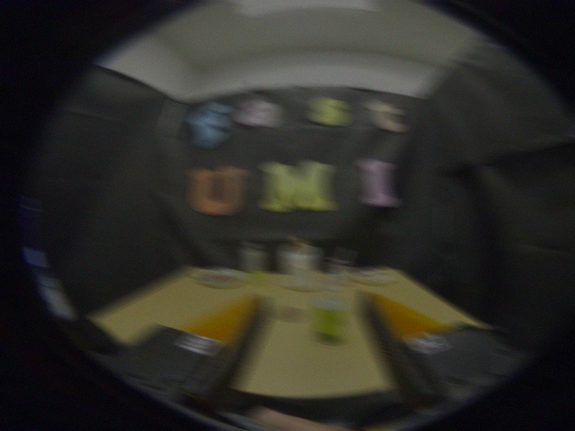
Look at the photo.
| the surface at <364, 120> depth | 99.8 cm |
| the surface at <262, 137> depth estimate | 107.0 cm |
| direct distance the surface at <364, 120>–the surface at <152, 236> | 159.5 cm |
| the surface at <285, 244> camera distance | 101.0 cm |
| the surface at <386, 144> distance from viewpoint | 97.8 cm |
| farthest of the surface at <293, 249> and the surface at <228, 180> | the surface at <228, 180> |
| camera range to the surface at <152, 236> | 102.9 cm |
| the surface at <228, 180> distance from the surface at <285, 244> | 53.4 cm |
